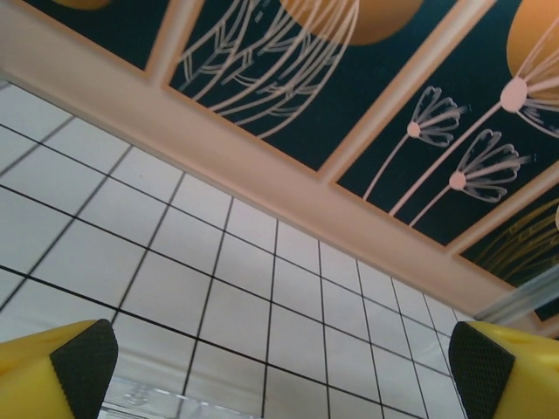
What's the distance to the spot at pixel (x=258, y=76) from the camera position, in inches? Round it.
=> 22 inches
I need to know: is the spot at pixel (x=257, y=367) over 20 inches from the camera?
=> no
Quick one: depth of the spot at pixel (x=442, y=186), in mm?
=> 670 millimeters
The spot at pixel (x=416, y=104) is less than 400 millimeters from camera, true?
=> no
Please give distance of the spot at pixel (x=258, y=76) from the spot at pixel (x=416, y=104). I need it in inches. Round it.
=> 10 inches
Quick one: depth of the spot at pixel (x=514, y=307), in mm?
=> 843 millimeters
